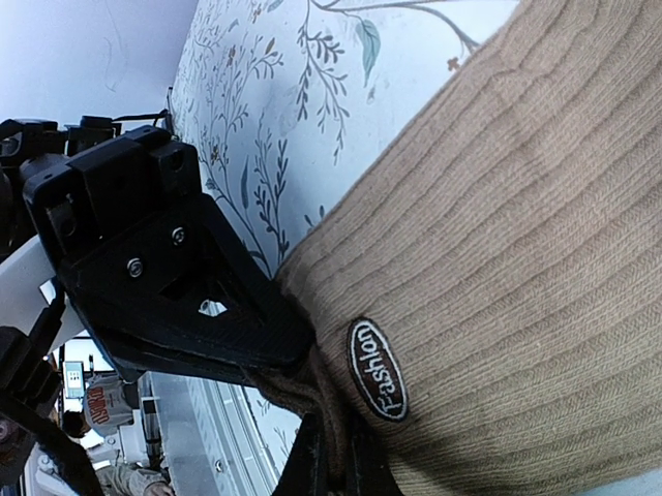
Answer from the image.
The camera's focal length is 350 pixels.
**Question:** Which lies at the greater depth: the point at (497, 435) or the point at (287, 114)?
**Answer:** The point at (287, 114)

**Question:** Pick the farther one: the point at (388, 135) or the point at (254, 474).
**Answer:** The point at (254, 474)

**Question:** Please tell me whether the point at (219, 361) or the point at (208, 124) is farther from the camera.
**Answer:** The point at (208, 124)

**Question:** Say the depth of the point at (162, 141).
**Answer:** 4.9in

